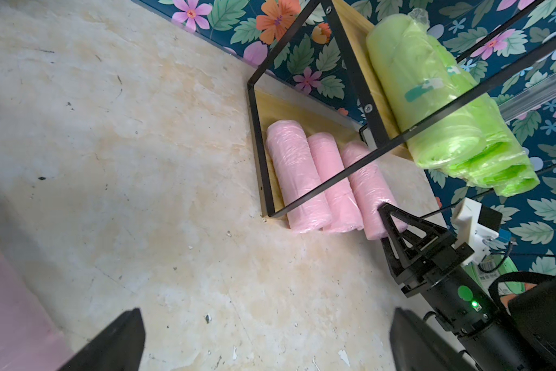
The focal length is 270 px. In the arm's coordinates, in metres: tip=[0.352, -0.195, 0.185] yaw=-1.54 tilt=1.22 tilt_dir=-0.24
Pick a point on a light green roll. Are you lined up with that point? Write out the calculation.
Light green roll: pixel (420, 88)
Spot straight below the gripper: (136, 364)
Error right in the image ≈ 0.118 m
Error up in the image ≈ 0.168 m
Image right, in the arm's axes = (cos(yaw), sin(yaw)) = (cos(-1.54), sin(-1.54)) = (0.031, -1.000)
Image up, in the arm's axes = (-sin(yaw), cos(yaw)) = (1.000, 0.031)
Move = error right * image right + error up * image up = 0.118 * (0.031, -1.000) + 0.168 * (1.000, 0.031) = (0.172, -0.113) m
Target = tip + move = (0.352, -0.195) + (0.172, -0.113) = (0.524, -0.308) m
Length of the move = sqrt(0.172^2 + (-0.113)^2) = 0.206 m
Lined up (within 0.02 m)? 0.206 >= 0.02, so no
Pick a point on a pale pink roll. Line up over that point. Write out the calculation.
Pale pink roll: pixel (287, 141)
Spot straight below the gripper: (136, 364)
Error right in the image ≈ 0.103 m
Error up in the image ≈ 0.224 m
Image right, in the arm's axes = (cos(yaw), sin(yaw)) = (cos(-1.54), sin(-1.54)) = (0.031, -1.000)
Image up, in the arm's axes = (-sin(yaw), cos(yaw)) = (1.000, 0.031)
Move = error right * image right + error up * image up = 0.103 * (0.031, -1.000) + 0.224 * (1.000, 0.031) = (0.227, -0.096) m
Target = tip + move = (0.352, -0.195) + (0.227, -0.096) = (0.579, -0.291) m
Length of the move = sqrt(0.227^2 + (-0.096)^2) = 0.246 m
Lined up before moving (within 0.02 m)? 0.246 >= 0.02, so no
